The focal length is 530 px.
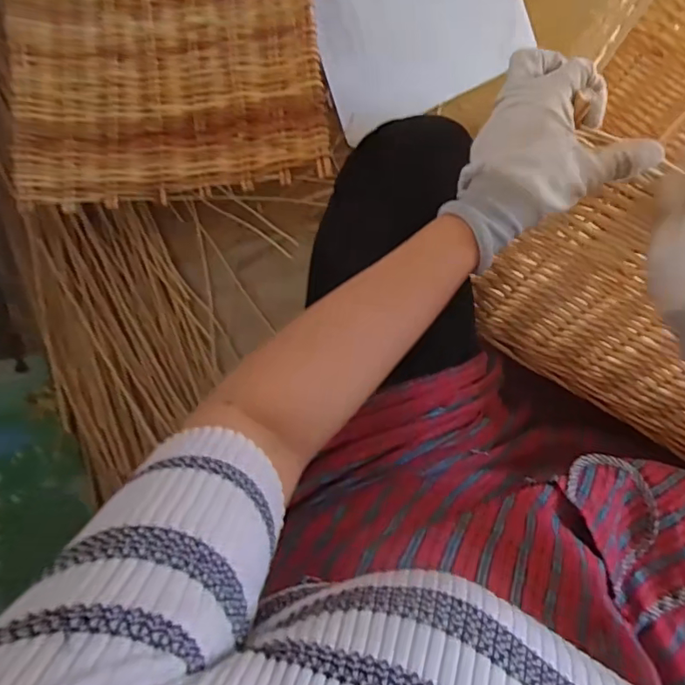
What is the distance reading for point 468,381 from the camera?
18.98 inches

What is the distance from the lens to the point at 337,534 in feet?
1.332

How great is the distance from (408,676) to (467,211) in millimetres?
258

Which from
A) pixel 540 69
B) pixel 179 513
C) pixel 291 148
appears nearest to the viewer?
pixel 179 513

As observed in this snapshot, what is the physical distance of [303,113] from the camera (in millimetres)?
674

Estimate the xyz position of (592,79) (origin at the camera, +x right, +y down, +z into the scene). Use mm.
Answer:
(175, -185, 340)

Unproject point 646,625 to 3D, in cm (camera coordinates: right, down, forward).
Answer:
(24.6, 22.0, 45.1)

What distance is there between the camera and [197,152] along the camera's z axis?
0.685 metres

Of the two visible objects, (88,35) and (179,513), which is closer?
(179,513)

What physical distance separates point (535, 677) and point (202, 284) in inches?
27.41

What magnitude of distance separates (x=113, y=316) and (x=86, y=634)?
2.293 feet

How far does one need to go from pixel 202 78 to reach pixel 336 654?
26.86 inches

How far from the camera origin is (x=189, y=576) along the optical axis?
0.237 meters

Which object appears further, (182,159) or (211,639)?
(182,159)

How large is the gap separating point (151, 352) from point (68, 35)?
1.490 ft

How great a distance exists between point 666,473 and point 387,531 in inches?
10.49

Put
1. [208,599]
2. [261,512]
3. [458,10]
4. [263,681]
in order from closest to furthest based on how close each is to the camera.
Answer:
[263,681] < [208,599] < [261,512] < [458,10]

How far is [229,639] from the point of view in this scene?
0.799 ft

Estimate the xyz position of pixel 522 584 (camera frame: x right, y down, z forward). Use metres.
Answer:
(0.120, 0.153, 0.369)

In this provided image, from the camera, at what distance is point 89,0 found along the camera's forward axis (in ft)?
2.191

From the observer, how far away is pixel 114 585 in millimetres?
221

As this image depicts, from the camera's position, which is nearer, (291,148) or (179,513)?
(179,513)

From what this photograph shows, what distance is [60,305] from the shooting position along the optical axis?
81.2 cm
